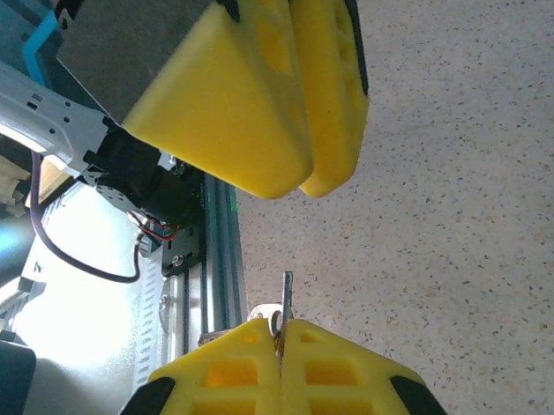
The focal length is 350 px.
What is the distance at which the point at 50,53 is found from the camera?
1.967 feet

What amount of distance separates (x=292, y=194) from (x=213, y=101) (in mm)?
313

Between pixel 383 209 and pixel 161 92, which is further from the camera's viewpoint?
pixel 383 209

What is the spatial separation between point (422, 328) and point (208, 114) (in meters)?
0.23

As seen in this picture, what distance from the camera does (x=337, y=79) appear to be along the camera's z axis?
9.6cm

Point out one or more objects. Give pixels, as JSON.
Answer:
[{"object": "key", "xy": [287, 300]}]

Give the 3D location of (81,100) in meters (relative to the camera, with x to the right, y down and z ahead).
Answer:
(-0.384, -0.210, 0.674)

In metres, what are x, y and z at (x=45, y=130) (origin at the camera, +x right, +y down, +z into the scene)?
(-0.226, -0.075, 0.334)

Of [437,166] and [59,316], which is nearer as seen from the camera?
[437,166]

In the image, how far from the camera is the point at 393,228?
286 millimetres

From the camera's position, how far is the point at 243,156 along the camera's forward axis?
2.92 inches

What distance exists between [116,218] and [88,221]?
0.12m

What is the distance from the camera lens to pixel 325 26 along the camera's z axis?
97 mm

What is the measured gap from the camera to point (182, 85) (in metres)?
0.07

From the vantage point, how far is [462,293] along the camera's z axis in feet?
0.76

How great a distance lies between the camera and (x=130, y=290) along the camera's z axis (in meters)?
0.48

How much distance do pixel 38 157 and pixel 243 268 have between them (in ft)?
0.80

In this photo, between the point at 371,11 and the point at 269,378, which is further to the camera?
the point at 371,11
